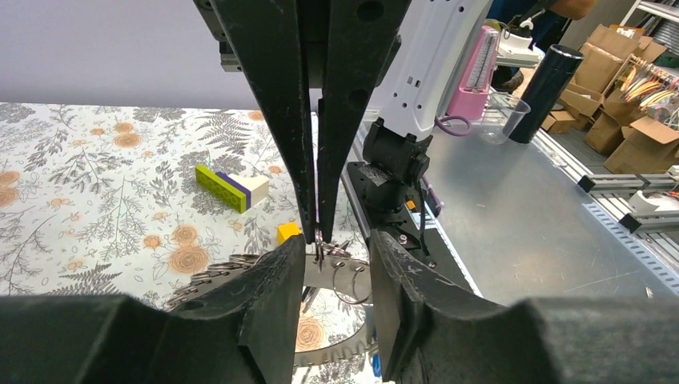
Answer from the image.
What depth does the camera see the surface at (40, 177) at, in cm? 47.8 centimetres
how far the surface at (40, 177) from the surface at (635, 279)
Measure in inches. 35.6 inches
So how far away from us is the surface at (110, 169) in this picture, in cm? 51.3 centimetres
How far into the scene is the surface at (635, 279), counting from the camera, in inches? 21.2 inches
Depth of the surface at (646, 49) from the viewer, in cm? 310.3 centimetres
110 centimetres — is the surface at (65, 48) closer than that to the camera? yes
